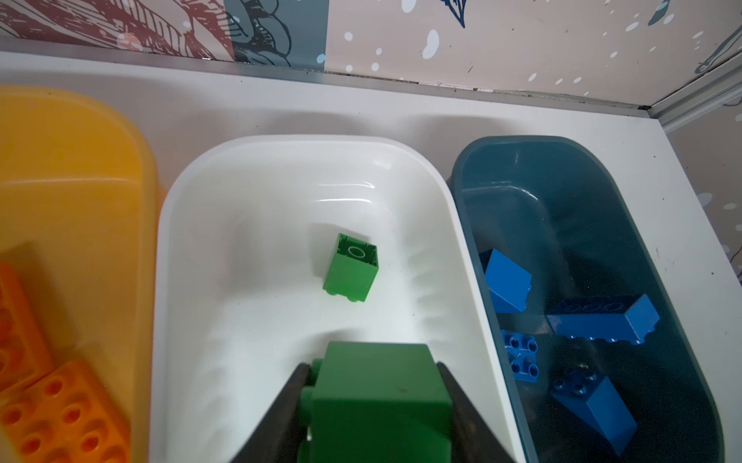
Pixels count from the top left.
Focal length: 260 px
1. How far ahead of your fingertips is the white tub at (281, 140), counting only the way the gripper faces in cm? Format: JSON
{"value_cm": 9.6}
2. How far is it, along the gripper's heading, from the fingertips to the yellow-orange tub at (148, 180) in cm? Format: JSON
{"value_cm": 6.1}
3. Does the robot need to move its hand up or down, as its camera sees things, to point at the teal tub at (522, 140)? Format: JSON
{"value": "up"}
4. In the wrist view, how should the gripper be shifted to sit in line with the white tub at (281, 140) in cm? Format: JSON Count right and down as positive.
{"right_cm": -4.9, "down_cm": -6.1}
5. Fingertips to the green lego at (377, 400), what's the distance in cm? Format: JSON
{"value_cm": 2.5}
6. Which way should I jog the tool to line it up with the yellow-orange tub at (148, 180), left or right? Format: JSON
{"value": "left"}
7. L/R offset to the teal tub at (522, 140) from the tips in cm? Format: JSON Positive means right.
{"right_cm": 12.5}
